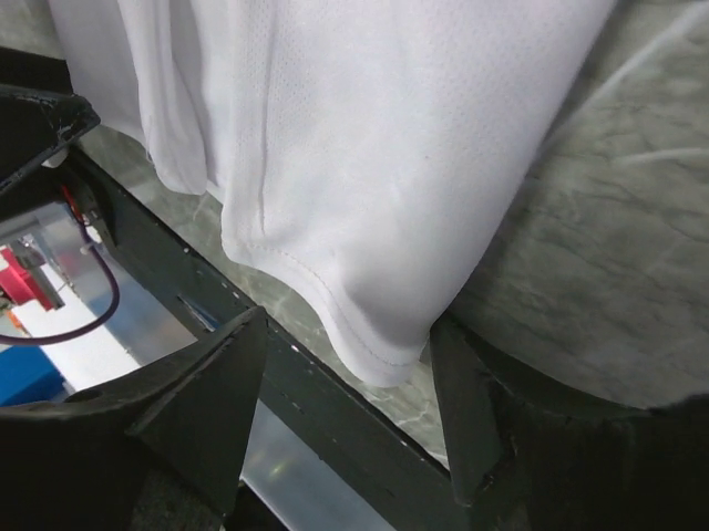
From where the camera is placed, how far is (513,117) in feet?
0.276

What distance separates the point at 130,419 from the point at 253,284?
0.610ft

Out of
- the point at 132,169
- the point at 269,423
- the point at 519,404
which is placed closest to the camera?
the point at 519,404

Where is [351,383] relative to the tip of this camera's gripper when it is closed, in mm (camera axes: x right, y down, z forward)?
(-1, 44, 77)

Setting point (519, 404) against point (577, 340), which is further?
point (577, 340)

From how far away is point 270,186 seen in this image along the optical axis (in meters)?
0.160

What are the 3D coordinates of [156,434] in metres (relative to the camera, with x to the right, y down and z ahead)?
(-0.033, 0.028, 0.070)

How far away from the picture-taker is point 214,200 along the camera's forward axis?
222mm

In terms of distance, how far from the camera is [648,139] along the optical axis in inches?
3.18

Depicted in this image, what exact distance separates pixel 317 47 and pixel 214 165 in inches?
3.90

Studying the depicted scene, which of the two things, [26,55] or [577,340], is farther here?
[26,55]

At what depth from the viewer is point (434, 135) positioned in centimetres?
9.3

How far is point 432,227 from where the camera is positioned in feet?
0.362

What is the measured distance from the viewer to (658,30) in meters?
0.072

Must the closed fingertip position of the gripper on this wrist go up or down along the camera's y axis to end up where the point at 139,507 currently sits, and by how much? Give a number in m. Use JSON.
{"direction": "down", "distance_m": 0.021}

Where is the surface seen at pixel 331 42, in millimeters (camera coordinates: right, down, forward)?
(-8, -59, 115)

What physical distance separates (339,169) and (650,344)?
0.098 meters

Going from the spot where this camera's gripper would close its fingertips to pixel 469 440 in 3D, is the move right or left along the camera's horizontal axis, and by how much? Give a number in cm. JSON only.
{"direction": "right", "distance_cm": 2.8}

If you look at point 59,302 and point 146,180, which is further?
point 59,302

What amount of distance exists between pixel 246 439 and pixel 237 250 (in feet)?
0.279

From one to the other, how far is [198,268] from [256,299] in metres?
0.060

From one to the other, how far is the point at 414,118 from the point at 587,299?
2.42 inches

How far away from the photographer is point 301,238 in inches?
6.63

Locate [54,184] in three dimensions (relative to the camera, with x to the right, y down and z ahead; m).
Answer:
(-0.270, -0.069, 0.376)

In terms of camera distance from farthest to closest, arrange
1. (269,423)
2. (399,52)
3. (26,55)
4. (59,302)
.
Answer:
(59,302)
(269,423)
(26,55)
(399,52)

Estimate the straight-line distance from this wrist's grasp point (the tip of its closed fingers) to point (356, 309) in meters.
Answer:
0.005

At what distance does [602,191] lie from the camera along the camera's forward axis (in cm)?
9.2
